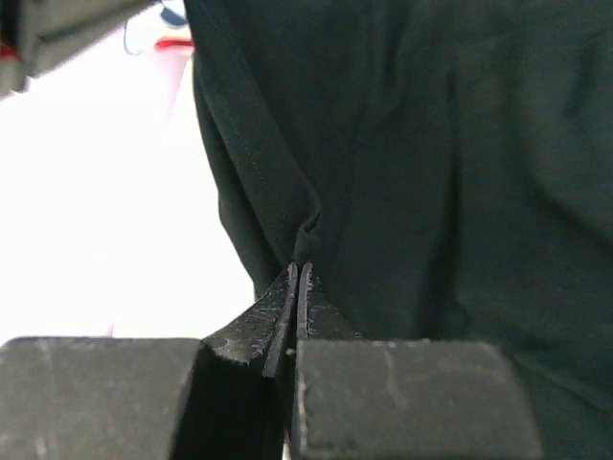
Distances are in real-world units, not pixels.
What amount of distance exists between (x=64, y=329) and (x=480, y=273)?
541 mm

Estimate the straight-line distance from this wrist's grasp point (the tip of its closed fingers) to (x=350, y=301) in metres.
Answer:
0.055

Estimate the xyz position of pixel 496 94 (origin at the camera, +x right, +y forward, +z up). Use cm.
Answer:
(9.7, 19.9, 7.1)

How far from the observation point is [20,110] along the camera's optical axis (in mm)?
384

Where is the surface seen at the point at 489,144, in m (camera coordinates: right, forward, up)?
(0.093, 0.198, 0.044)

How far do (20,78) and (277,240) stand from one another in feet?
0.353

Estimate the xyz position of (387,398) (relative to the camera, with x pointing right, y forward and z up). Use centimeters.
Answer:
(0.6, 3.1, -1.4)

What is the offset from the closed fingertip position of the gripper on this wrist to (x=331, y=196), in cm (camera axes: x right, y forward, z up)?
(1.5, 5.4, 3.5)

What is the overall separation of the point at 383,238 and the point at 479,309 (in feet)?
0.193

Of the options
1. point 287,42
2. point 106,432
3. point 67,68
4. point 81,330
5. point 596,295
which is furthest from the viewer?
point 81,330

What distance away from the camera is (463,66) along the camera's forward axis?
0.683 feet

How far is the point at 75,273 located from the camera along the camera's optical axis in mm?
487

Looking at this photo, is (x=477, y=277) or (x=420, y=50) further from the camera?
(x=420, y=50)

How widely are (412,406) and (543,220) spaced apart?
0.617 ft

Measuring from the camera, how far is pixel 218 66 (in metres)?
0.184

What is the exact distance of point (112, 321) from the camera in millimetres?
516

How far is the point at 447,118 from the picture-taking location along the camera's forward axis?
207 mm

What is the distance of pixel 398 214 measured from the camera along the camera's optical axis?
7.92 inches

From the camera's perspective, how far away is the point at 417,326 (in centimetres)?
19.1

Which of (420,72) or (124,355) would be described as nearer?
(124,355)

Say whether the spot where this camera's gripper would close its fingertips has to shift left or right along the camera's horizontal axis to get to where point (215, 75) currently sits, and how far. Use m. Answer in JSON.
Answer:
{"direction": "left", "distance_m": 0.043}

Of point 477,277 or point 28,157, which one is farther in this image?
point 28,157

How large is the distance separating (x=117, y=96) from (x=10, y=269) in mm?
237

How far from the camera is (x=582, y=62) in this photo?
0.184m

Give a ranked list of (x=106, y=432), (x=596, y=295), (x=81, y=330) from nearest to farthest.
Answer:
(x=106, y=432) → (x=596, y=295) → (x=81, y=330)

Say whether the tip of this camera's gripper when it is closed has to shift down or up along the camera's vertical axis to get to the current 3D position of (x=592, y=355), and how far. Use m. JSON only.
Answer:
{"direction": "down", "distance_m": 0.040}

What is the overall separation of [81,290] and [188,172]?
243 millimetres
